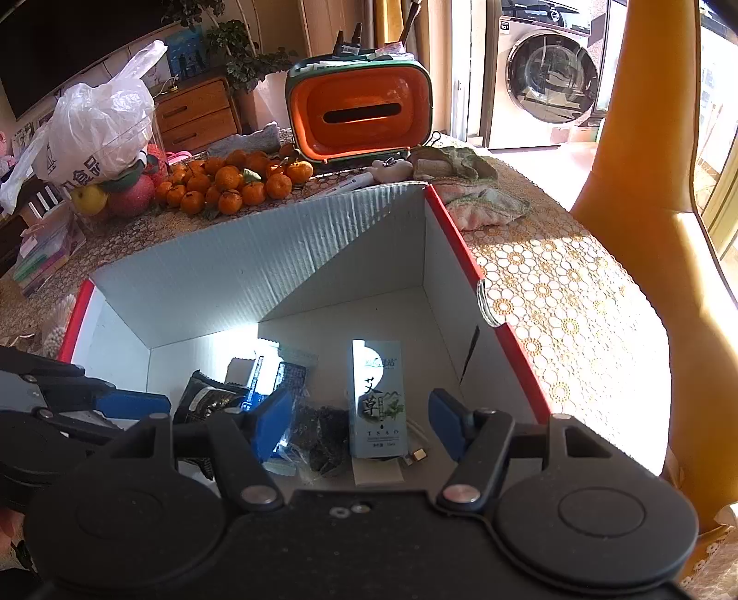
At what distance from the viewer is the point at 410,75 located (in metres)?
0.35

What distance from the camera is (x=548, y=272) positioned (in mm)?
308

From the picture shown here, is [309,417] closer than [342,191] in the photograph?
Yes

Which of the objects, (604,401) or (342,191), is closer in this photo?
(604,401)

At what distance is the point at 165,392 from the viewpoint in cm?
26.5

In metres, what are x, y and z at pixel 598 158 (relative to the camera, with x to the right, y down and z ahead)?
(0.387, -0.256, 0.422)

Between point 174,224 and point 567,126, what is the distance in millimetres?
1926

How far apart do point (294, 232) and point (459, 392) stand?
0.17 meters

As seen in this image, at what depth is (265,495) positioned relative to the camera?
5.5 cm

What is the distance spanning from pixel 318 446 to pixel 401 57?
452mm

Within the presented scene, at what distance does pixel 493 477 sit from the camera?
2.37 inches

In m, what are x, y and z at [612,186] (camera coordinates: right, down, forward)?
(0.392, -0.201, 0.404)

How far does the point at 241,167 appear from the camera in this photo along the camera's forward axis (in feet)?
1.48

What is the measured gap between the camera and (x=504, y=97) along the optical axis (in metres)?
1.23

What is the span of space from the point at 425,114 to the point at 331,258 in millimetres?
283

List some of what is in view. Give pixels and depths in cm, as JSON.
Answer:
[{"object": "pale blue upright carton", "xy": [378, 399], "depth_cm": 19.3}]

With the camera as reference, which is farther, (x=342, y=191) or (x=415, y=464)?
(x=342, y=191)

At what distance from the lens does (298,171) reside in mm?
422
